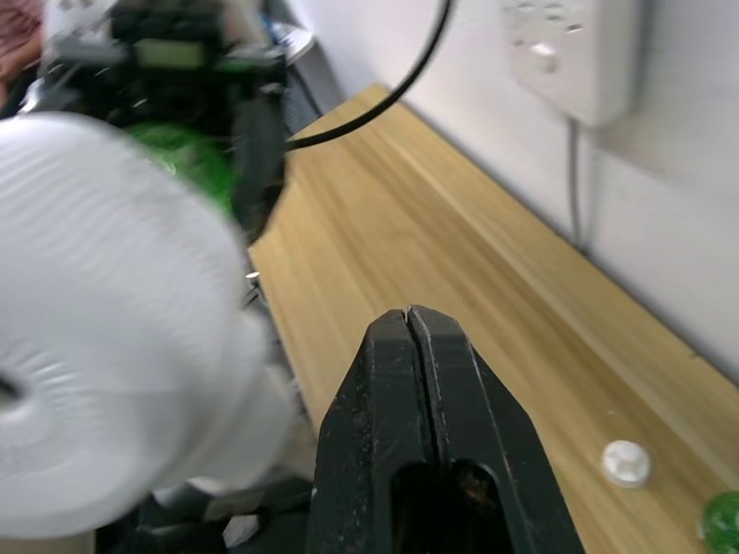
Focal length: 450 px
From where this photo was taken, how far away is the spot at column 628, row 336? 13.8 inches
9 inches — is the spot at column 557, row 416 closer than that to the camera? no
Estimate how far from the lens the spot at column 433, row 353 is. 2.9 inches
